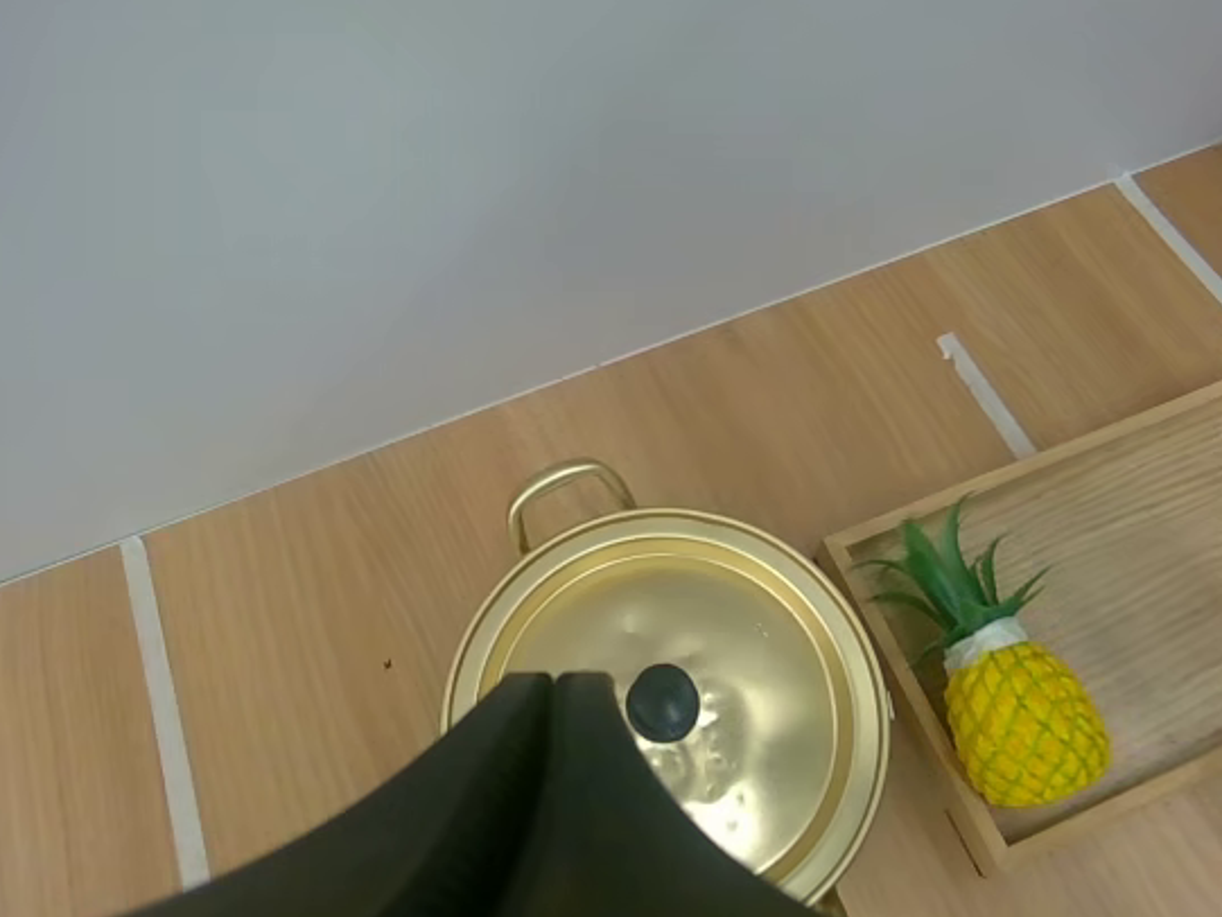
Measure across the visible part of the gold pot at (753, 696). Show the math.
Physical size ~ 16.7 cm
Opposite edges: (504, 582), (886, 766)
Size in pixels = sqrt((886 - 504)**2 + (766 - 582)**2) = 424 px
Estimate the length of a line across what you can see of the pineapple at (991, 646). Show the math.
Physical size ~ 11.3 cm
Opposite edges: (939, 543), (1067, 794)
Size in pixels = sqrt((1067 - 939)**2 + (794 - 543)**2) = 282 px
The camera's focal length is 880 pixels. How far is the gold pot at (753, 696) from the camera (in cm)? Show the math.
Distance = focal length * physical size / size in pixels = 880 * 16.7 / 424 = 34.7 cm
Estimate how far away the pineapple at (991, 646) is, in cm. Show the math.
Distance = focal length * physical size / size in pixels = 880 * 11.3 / 282 = 35.3 cm
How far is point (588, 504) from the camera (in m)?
0.461
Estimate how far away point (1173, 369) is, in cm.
48.6
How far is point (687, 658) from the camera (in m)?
0.348
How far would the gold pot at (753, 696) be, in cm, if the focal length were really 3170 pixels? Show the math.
Distance = focal length * physical size / size in pixels = 3170 * 16.7 / 424 = 124.9 cm
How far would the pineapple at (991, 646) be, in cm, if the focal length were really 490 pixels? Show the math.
Distance = focal length * physical size / size in pixels = 490 * 11.3 / 282 = 19.6 cm
